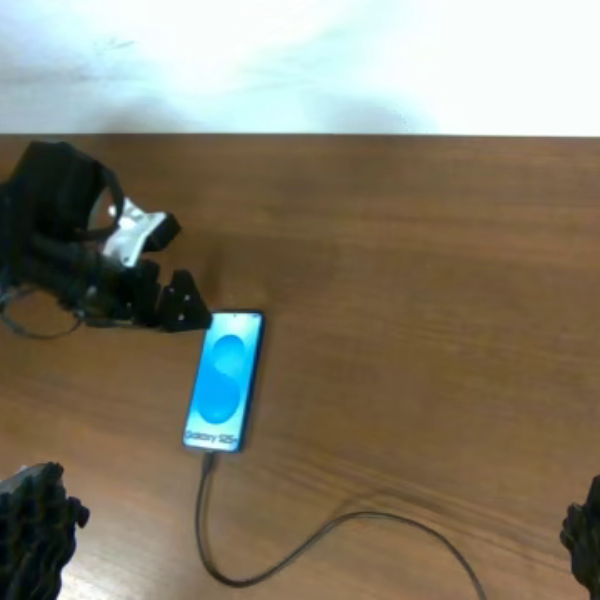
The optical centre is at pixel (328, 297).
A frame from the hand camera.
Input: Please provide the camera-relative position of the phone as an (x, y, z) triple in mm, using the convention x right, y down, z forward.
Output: [-117, 98, 608]
